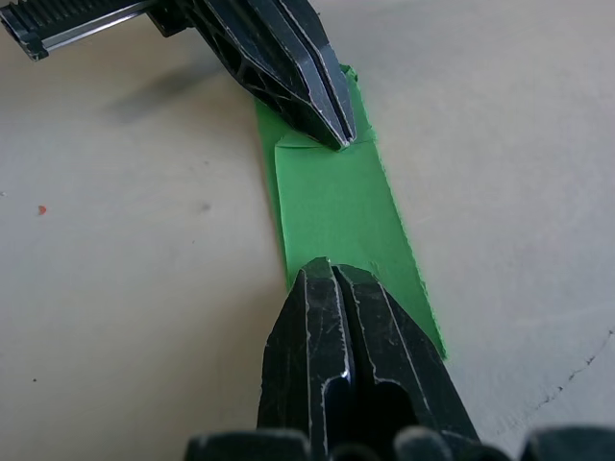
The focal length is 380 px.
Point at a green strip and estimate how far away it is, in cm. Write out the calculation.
Position in the image: (332, 197)
Opposite edges: (281, 248), (397, 210)
Size in pixels = √((397 - 281)² + (248 - 210)²) = 122 px
Actual size ≈ 3.6 cm
Distance from the camera = focal length · actual size / size in pixels = 380 · 3.6 / 122 = 11.2 cm
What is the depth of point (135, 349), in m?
0.097
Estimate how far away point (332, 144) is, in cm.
12.3
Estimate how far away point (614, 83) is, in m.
0.139
